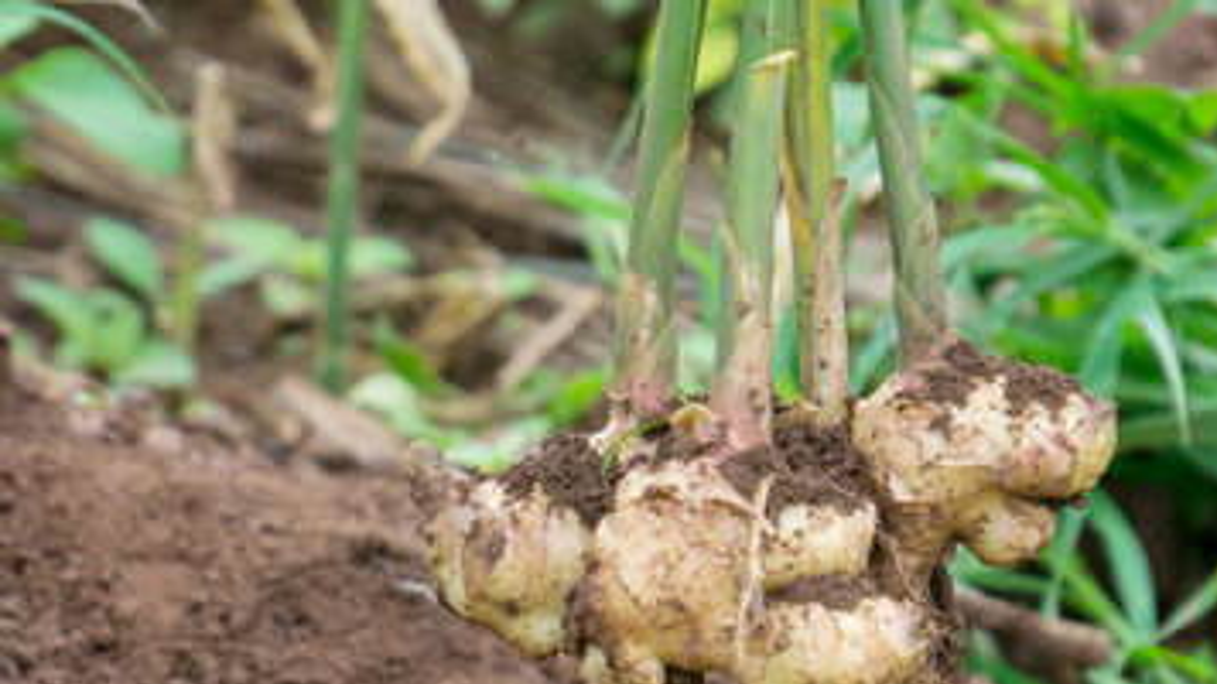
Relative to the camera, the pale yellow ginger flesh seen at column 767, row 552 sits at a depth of 0.623 m.
